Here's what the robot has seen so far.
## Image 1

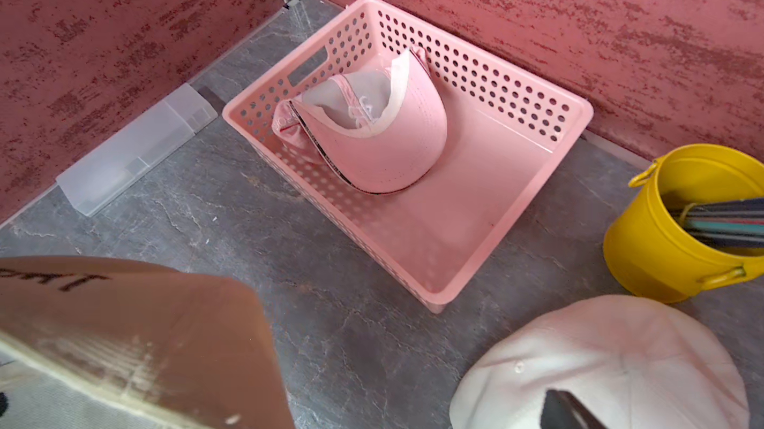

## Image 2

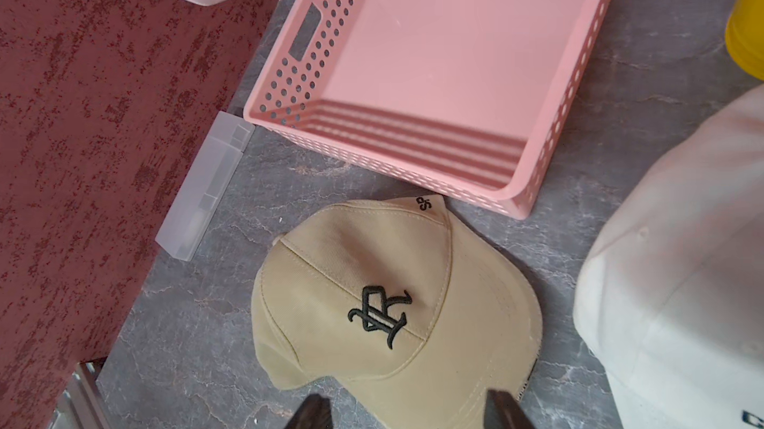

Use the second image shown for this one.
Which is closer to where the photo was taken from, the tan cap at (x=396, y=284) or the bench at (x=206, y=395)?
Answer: the tan cap
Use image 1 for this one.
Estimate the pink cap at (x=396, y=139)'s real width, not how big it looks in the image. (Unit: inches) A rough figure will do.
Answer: 6 inches
